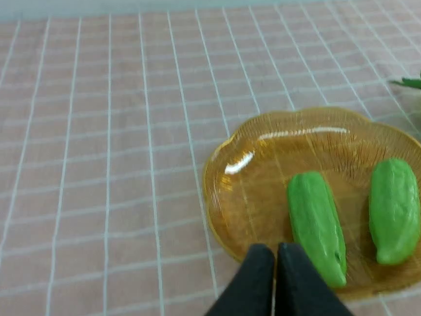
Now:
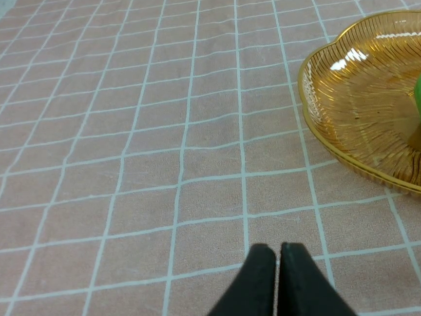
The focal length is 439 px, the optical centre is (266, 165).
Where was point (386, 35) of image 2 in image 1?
[270, 134]
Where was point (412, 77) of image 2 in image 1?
[288, 167]
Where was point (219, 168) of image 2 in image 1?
[138, 254]
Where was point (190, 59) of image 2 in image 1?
[106, 134]
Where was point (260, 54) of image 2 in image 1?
[169, 133]
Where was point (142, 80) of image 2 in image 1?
[62, 156]
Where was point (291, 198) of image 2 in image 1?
[196, 282]
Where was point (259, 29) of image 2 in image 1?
[167, 104]
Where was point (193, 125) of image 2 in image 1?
[113, 210]
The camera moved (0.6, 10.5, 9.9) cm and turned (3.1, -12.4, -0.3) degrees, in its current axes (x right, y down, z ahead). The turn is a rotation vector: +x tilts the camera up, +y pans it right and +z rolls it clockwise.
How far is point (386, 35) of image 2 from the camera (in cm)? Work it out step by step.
Same point in image 1: (270, 134)
Lens distortion: small
With the camera's turn undone = (270, 134) rotated by (-3.1, 12.4, 0.3) degrees = (367, 158)
Shift in y = 158 - 35 = 123 px
Pixels from centre = 158 - 165 = -7 px
Depth = (focal length * move down - pixels from centre * move ahead) / shift = (439 * 10.5 - (-7) * 9.9) / 123 = (4609.5 - (-69.3)) / 123 = 4678.8 / 123 = 38.0 cm
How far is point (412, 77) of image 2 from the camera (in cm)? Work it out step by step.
Same point in image 1: (288, 167)
Lens distortion: small
With the camera's turn undone = (288, 167) rotated by (-3.1, 12.4, 0.3) degrees = (386, 192)
Shift in y = 192 - 77 = 115 px
Pixels from centre = 192 - 165 = 27 px
Depth = (focal length * move down - pixels from centre * move ahead) / shift = (439 * 10.5 - 27 * 9.9) / 115 = (4609.5 - 267.3) / 115 = 4342.2 / 115 = 37.8 cm
